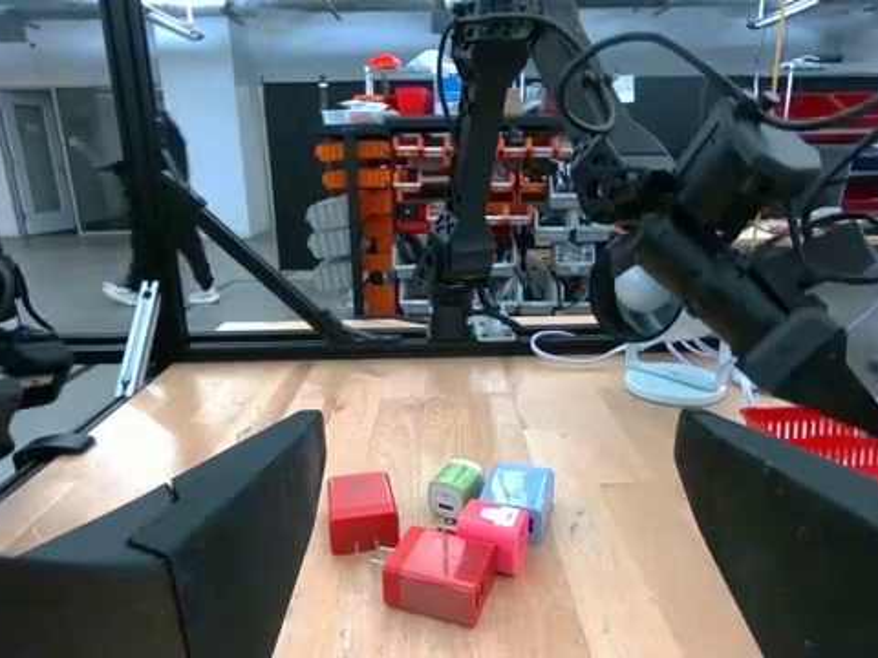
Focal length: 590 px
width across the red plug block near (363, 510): 43 millimetres
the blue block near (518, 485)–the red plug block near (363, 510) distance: 107 millimetres
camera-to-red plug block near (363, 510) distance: 382 millimetres
